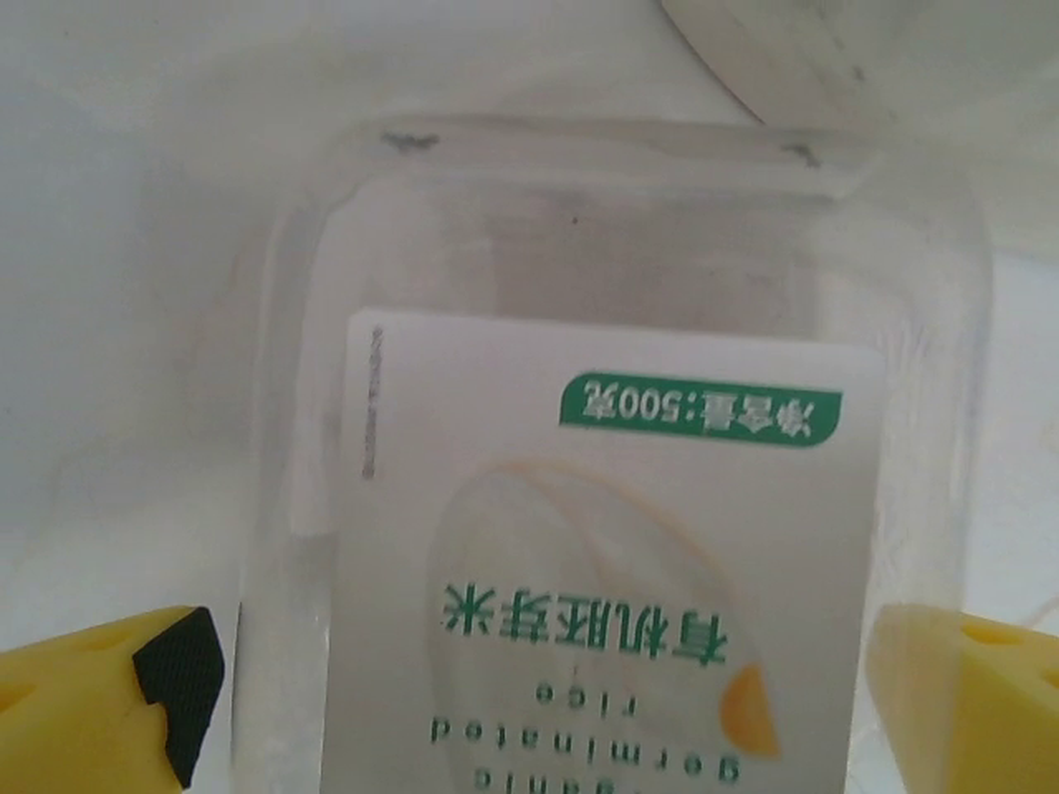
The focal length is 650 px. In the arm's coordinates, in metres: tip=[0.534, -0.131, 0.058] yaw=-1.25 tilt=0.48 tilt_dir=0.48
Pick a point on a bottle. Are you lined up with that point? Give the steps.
Bottle: pixel (613, 546)
Spot straight below the gripper: (541, 637)
Gap right in the image ~ 0.010 m
Gap up in the image ~ 0.017 m
Image right, in the arm's axes = (cos(yaw), sin(yaw)) = (cos(-1.25), sin(-1.25)) = (0.315, -0.949)
Image up, in the arm's axes = (-sin(yaw), cos(yaw)) = (0.949, 0.315)
Move = gap right * image right + gap up * image up = 0.010 * (0.315, -0.949) + 0.017 * (0.949, 0.315) = (0.019, -0.004) m
Goal = tip + move = (0.534, -0.131) + (0.019, -0.004) = (0.553, -0.135) m
Distance to move = sqrt(0.019**2 + (-0.004)**2) = 0.019 m
Lined up (within 0.02 m)? 0.019 < 0.02, so yes
